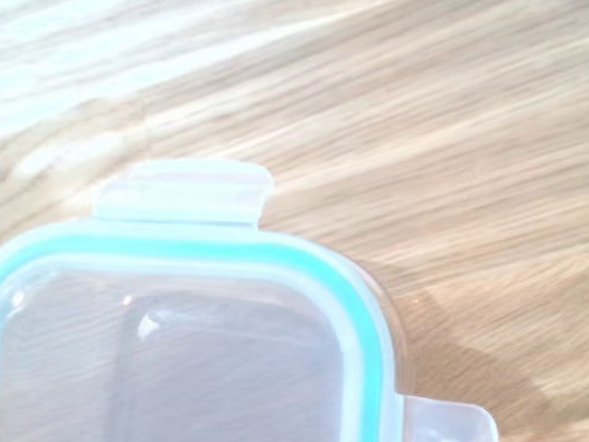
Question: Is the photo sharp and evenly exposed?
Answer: No, it is blurry and overexposed, with the upper left looking especially washed out.

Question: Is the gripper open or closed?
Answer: I can't tell, because no gripper fingers or jaws are visible in the photo.

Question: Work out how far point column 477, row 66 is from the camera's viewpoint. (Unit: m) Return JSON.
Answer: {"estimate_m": 0.241}

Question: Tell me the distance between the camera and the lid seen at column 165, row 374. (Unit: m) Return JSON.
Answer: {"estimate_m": 0.255}

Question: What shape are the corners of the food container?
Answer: The visible corner of the container is rounded.

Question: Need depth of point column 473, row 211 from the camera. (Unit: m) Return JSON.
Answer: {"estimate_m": 0.238}

